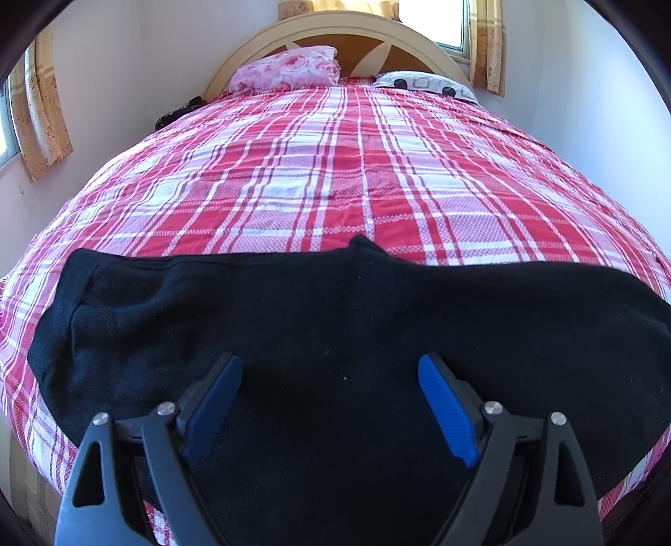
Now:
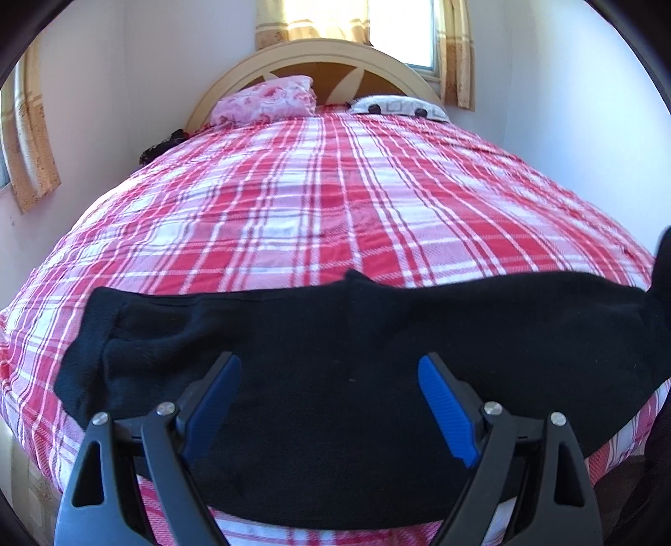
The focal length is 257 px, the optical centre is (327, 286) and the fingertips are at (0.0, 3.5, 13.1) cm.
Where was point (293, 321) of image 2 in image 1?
[279, 293]
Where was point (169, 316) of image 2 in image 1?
[141, 281]
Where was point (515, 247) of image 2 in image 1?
[554, 232]
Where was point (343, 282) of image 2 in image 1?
[348, 250]
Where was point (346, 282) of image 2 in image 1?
[352, 251]
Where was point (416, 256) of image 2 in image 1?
[440, 229]
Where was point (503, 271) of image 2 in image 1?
[541, 258]
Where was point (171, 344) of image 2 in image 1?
[137, 314]
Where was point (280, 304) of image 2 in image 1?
[268, 272]
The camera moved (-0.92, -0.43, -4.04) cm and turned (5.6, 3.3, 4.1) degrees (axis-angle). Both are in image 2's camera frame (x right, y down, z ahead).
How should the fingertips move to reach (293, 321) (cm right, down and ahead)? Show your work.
Same point in image 1: (279, 293)
Lens distortion: small
With the camera's turn undone = (279, 293) rotated by (-5.6, -3.3, -4.1) degrees = (265, 323)
Shift in x = 265 − 293 = -28 px
Pixels from centre = 265 − 327 = -62 px
Depth = (focal length × move right − pixels from centre × move ahead) ÷ shift = (257 × (-0.92) − (-62) × (-4.04)) ÷ (-28) = (-236.44 − 250.48) ÷ (-28) = -486.92 ÷ (-28) = 17.4 cm
Right of the camera = (x − centre x) × depth ÷ focal length = (293 − 327) × 17.4 ÷ 257 = -2.3 cm
Down from the camera = (y − centre y) × depth ÷ focal length = (321 − 286) × 17.4 ÷ 257 = 2.4 cm
From the fingertips = (right, down, depth) − fingertips = (-2.3, 2.4, 17.4) − (0.0, 3.5, 13.1) = (-2.3, -1.1, 4.3) cm
Is that point where the fingertips would close? no
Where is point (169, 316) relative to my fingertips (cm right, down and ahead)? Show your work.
Same point in image 1: (141, 281)
Lens distortion: too large to triangulate
Depth ≈ 17.6 cm
Right of the camera ≈ -12.6 cm
Down from the camera ≈ 2.4 cm
From the fingertips = (right, down, depth) − fingertips = (-12.6, 2.4, 17.6) − (0.0, 3.5, 13.1) = (-12.6, -1.1, 4.5) cm
Is that point where the fingertips would close? no
